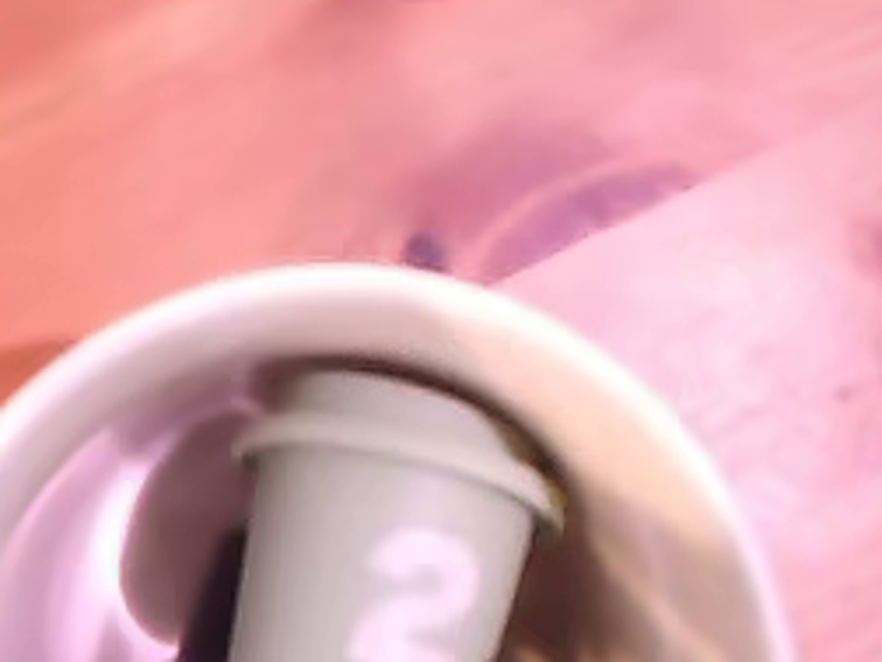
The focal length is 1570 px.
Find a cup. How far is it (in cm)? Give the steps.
Position in the image: (397, 502)
Edges: (247, 564), (503, 637)
Apparent size = sqrt((503 - 247)^2 + (637 - 564)^2) = 266 px
Physical size ≈ 2.8 cm
Distance = focal length * physical size / apparent size = 1570 * 2.8 / 266 = 16.5 cm
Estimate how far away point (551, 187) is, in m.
0.218
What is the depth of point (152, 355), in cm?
14.5
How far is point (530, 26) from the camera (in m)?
0.219
